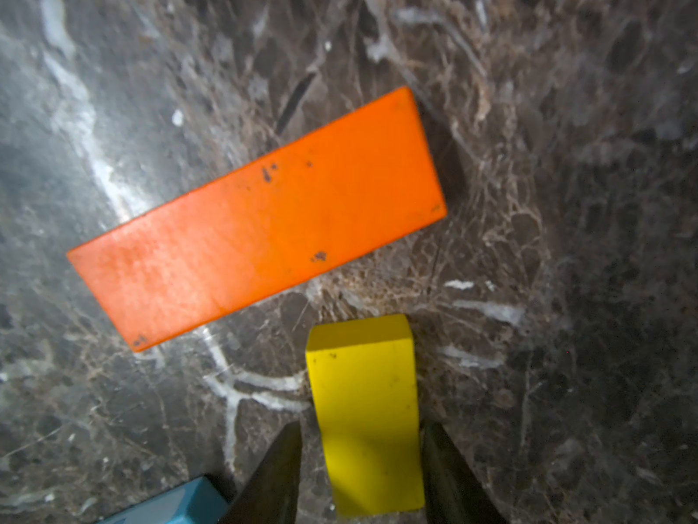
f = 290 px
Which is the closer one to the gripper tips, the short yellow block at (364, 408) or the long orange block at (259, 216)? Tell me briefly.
Looks like the short yellow block.
